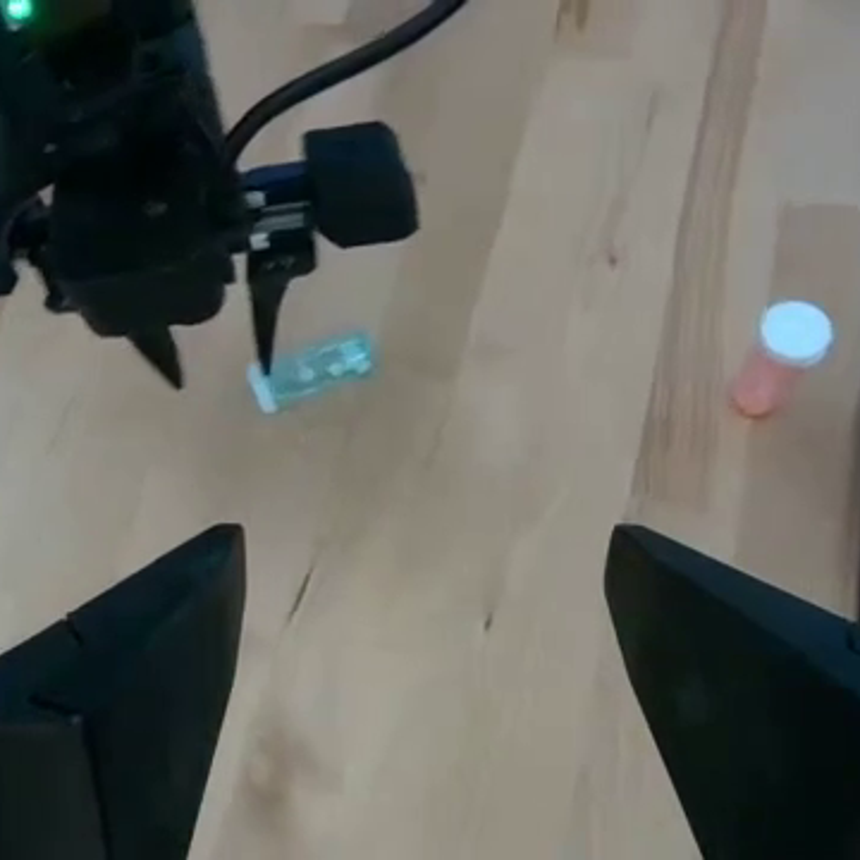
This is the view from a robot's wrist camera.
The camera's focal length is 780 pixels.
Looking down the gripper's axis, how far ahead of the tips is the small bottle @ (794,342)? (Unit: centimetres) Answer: 20.6
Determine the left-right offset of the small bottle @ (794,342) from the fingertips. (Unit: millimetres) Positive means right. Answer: 165
